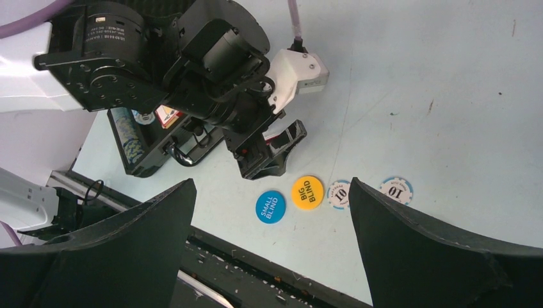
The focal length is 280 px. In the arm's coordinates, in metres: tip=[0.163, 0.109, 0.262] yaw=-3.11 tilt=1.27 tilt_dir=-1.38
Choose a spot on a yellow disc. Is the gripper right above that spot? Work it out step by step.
Yellow disc: pixel (308, 188)
Spot straight below the gripper: (360, 224)
Offset right in the picture ≈ -0.069 m
Offset up in the picture ≈ 0.054 m
Picture right, in the arm's axes = (cos(yaw), sin(yaw)) = (cos(-3.11), sin(-3.11)) = (-1.000, -0.032)
Picture up, in the arm's axes = (-sin(yaw), cos(yaw)) = (0.032, -1.000)
Move = offset right × picture right + offset up × picture up = -0.069 × (-1.000, -0.032) + 0.054 × (0.032, -1.000) = (0.071, -0.052) m
Target = tip + move = (0.163, 0.109) + (0.071, -0.052) = (0.234, 0.057) m
Length of the move = √(0.071² + (-0.052)²) = 0.088 m
Lined up (within 0.02 m)? 0.088 ≥ 0.02, so no
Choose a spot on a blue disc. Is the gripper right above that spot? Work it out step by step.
Blue disc: pixel (270, 203)
Spot straight below the gripper: (360, 224)
Offset right in the picture ≈ -0.132 m
Offset up in the picture ≈ 0.037 m
Picture right, in the arm's axes = (cos(yaw), sin(yaw)) = (cos(-3.11), sin(-3.11)) = (-1.000, -0.032)
Picture up, in the arm's axes = (-sin(yaw), cos(yaw)) = (0.032, -1.000)
Move = offset right × picture right + offset up × picture up = -0.132 × (-1.000, -0.032) + 0.037 × (0.032, -1.000) = (0.133, -0.033) m
Target = tip + move = (0.163, 0.109) + (0.133, -0.033) = (0.296, 0.076) m
Length of the move = √(0.133² + (-0.033)²) = 0.137 m
Lined up (within 0.02 m)? 0.137 ≥ 0.02, so no
